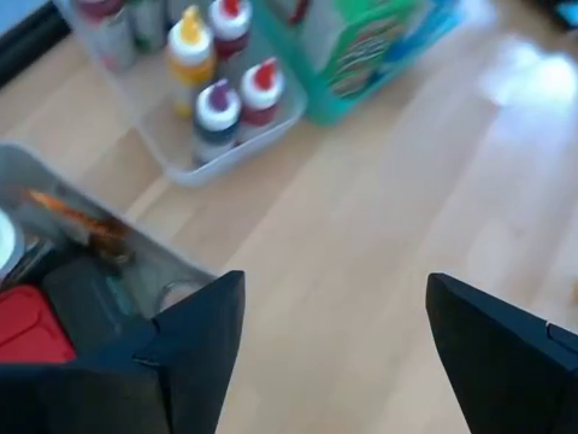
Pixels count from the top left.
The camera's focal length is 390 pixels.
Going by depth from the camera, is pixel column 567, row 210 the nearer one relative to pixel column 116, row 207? no
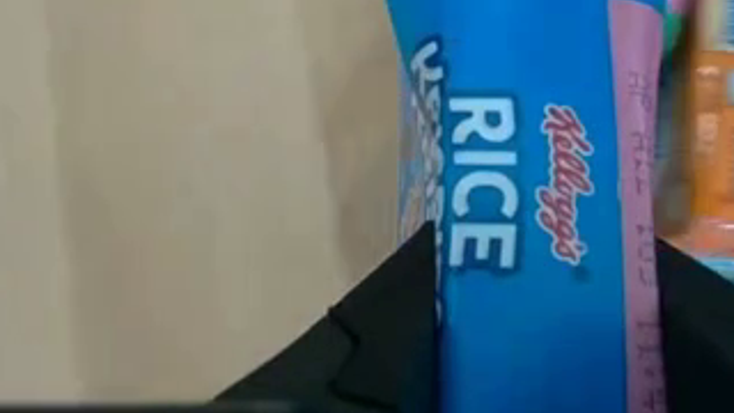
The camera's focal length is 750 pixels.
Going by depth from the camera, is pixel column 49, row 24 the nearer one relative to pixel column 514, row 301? no
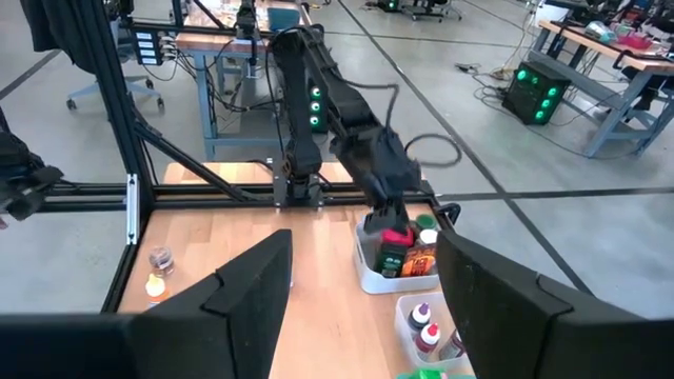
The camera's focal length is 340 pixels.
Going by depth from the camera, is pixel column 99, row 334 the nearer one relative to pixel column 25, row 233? yes
